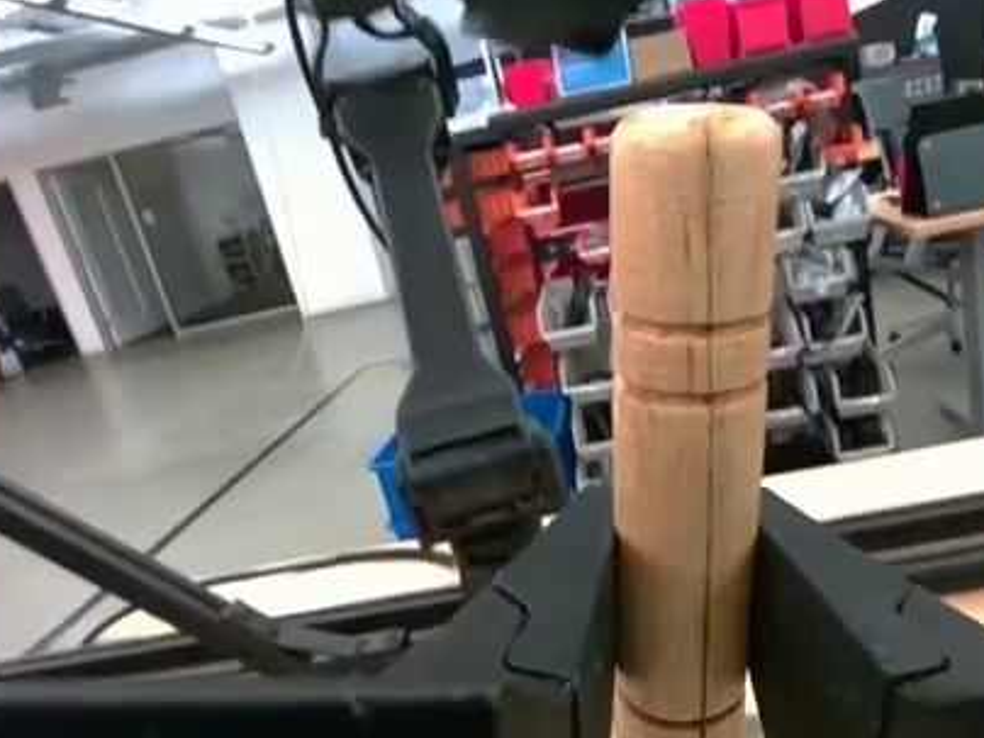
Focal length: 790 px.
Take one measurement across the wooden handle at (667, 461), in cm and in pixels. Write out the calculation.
Actual size ≈ 1.6 cm
Edges: (615, 461), (761, 461)
Size in pixels = 761 - 615 = 146 px
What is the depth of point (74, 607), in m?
2.60
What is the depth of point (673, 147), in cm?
7.2
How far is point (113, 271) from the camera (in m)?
5.50
